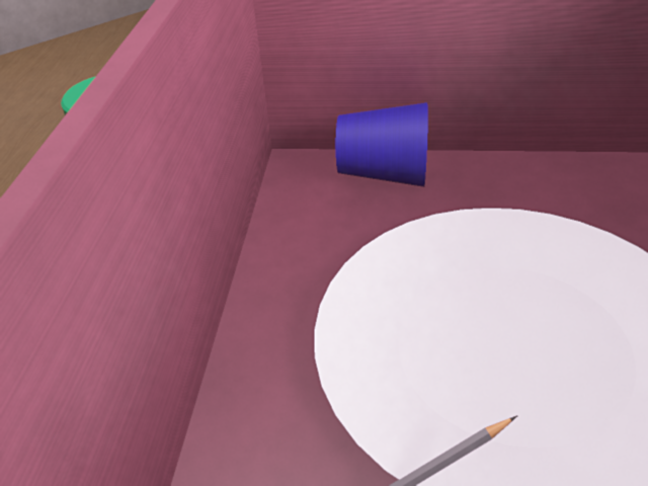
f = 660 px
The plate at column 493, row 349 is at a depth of 440 millimeters.
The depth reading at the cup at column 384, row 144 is 547 millimeters.
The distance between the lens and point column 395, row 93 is 598 millimeters.
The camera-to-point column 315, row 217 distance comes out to 565 millimeters.
